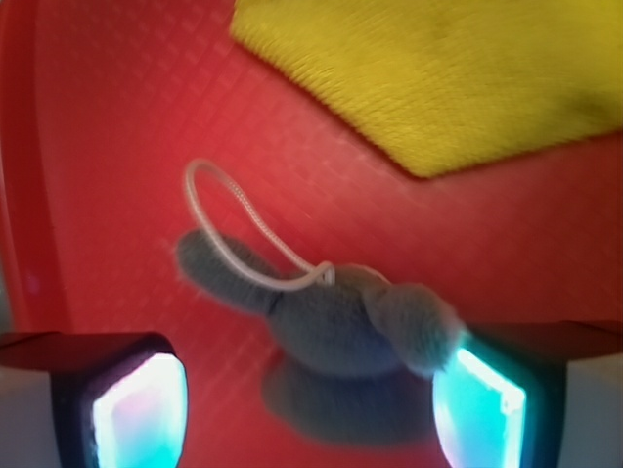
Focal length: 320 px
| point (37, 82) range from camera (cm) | 15.6 |
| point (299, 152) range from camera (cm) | 14.0 |
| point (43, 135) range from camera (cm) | 16.0 |
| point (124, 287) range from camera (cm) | 16.4 |
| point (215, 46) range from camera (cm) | 14.0 |
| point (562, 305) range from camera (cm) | 12.8 |
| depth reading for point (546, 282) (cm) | 12.9 |
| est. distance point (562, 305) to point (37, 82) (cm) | 27.8 |
